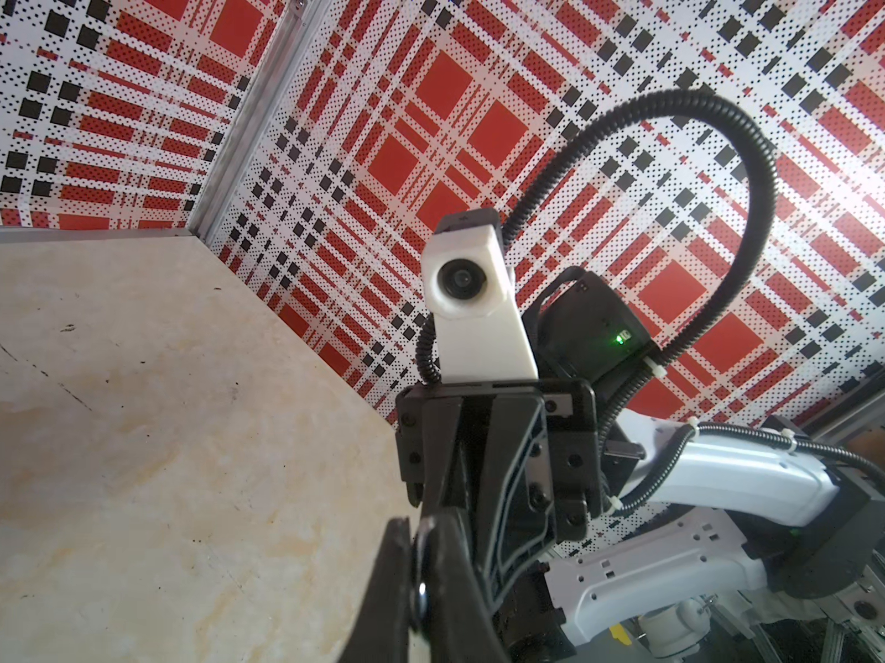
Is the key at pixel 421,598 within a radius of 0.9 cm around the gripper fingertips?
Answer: no
